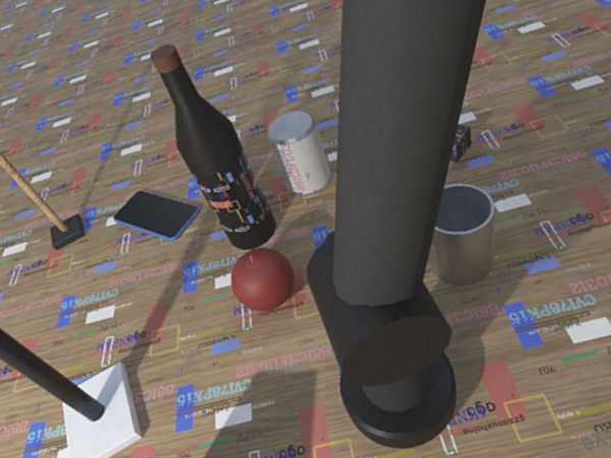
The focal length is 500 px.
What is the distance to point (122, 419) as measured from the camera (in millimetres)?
589

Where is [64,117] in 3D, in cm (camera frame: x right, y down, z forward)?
(-56.8, -26.3, 118.0)

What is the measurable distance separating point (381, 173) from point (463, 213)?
1.208 feet

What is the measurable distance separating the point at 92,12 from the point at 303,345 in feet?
4.868

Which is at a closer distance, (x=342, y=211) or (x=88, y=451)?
(x=342, y=211)

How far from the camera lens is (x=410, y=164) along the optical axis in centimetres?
27.6

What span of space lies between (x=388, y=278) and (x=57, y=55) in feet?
4.787

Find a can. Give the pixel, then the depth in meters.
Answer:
(298,152), 0.721 meters

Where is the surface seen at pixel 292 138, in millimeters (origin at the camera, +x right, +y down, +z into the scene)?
(-18, -127, 707)

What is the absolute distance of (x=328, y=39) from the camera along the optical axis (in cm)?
110.0

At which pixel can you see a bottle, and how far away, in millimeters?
(215, 157), 616 millimeters

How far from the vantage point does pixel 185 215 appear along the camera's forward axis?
0.816 m

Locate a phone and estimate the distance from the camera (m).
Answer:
(156,215), 0.835 m

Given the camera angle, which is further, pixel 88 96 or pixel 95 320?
pixel 88 96

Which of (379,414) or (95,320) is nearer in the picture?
(379,414)

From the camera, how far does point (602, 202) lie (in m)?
0.637

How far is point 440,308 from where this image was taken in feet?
1.957

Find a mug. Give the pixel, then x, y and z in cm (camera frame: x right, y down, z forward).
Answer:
(468,248), at (18.0, 2.1, 55.6)

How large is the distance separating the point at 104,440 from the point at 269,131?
453mm

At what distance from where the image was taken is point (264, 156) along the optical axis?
879 millimetres

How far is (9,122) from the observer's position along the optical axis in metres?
1.239
